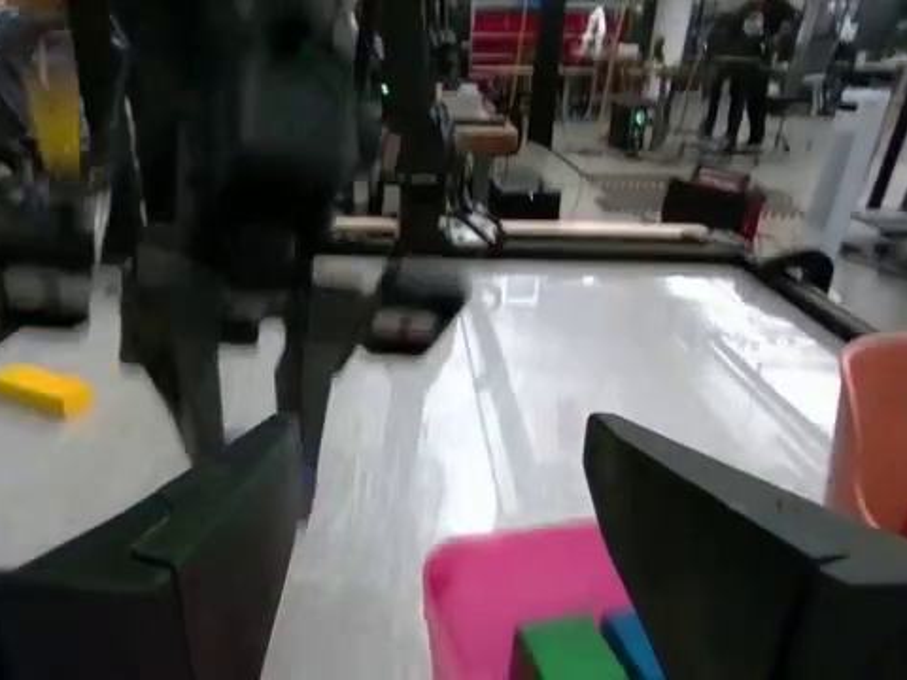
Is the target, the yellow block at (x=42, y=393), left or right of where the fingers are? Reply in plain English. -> Going by the photo, left.
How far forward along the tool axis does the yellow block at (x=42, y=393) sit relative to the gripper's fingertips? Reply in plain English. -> 29 centimeters ahead.
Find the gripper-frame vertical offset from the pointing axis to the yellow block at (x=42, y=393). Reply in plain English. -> You'd move 12 centimeters down.
